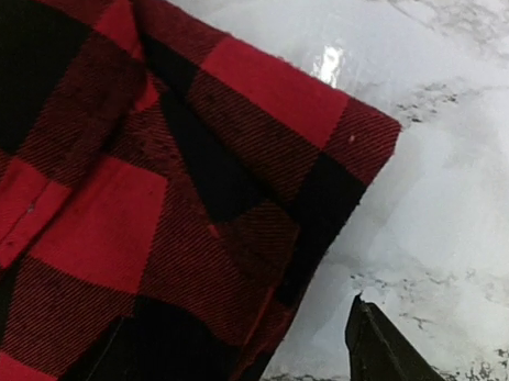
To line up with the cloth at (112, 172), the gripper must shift left.
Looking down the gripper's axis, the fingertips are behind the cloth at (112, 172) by 3 centimeters.
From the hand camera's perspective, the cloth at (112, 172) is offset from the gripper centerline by 3 centimeters up.
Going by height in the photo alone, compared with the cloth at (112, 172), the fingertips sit lower.
